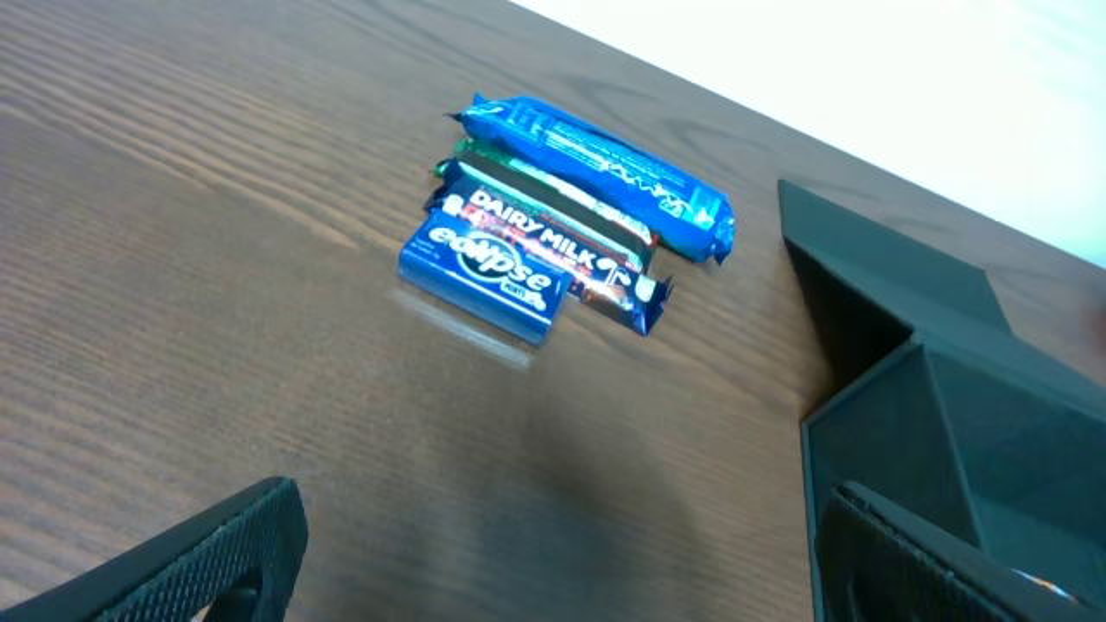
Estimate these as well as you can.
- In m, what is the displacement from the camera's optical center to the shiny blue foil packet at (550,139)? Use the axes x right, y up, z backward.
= [-0.004, 0.100, -0.327]
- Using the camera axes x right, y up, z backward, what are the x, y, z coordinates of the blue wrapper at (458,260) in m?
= [-0.046, 0.024, -0.266]
